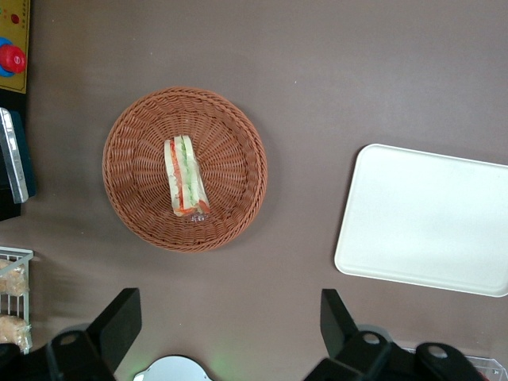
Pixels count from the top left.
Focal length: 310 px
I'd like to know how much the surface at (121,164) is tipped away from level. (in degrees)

57 deg

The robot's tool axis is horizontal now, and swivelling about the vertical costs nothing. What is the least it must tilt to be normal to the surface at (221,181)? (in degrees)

88 deg

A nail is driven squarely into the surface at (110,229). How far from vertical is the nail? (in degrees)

0 deg

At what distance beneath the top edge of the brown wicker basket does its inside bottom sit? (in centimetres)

4 cm

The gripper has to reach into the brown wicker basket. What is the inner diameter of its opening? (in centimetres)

27 cm

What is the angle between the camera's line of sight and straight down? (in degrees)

11 deg

